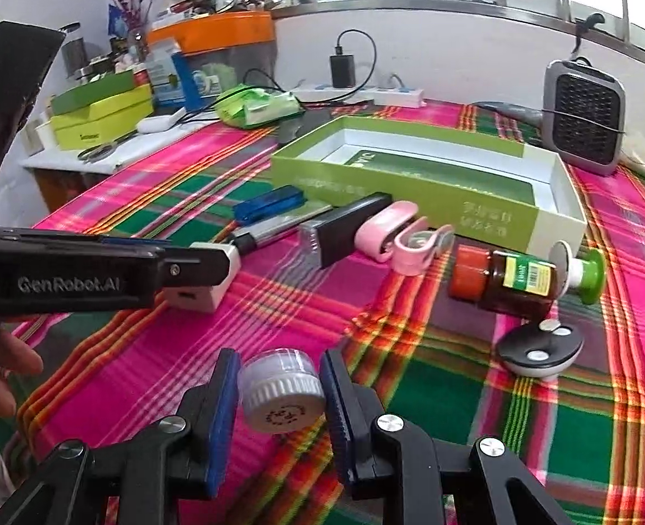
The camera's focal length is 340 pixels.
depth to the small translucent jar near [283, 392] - 3.6 inches
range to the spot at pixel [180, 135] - 19.9 inches
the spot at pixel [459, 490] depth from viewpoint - 2.6 inches
